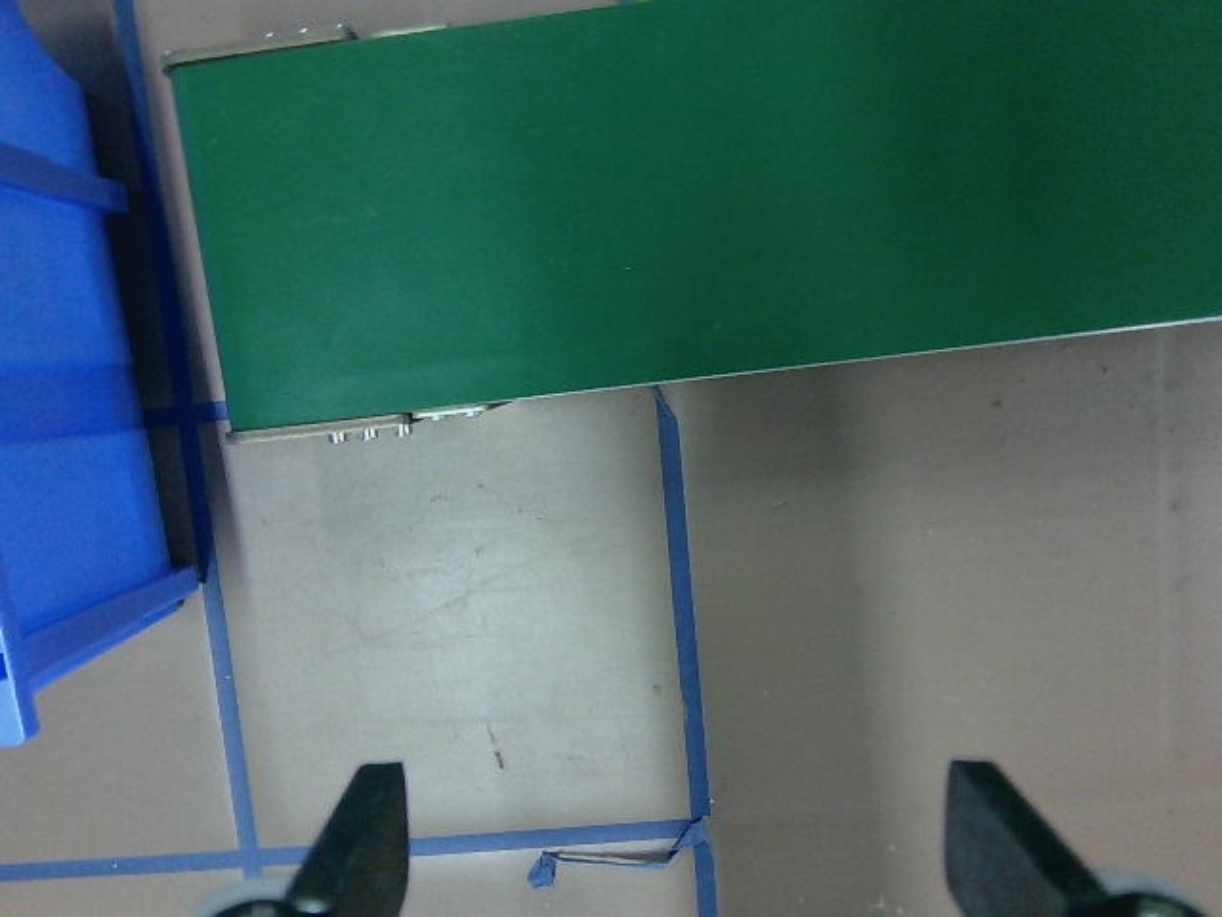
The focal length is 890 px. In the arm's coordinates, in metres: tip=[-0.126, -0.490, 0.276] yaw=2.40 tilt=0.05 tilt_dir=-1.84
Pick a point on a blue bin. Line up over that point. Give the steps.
Blue bin: pixel (86, 574)
Spot straight below the gripper: (659, 538)
Offset right in the picture ≈ -0.246 m
Offset up in the picture ≈ -0.001 m
Picture right, in the arm's axes = (cos(yaw), sin(yaw)) = (cos(2.40), sin(2.40)) = (-0.737, 0.675)
Picture up, in the arm's axes = (-sin(yaw), cos(yaw)) = (-0.675, -0.737)
Move = offset right × picture right + offset up × picture up = -0.246 × (-0.737, 0.675) + (-0.001) × (-0.675, -0.737) = (0.182, -0.165) m
Target = tip + move = (-0.126, -0.490) + (0.182, -0.165) = (0.056, -0.655) m
Length of the move = √(0.182² + (-0.165)²) = 0.246 m
Lined up before the move (within 0.02 m)? 0.246 ≥ 0.02, so no
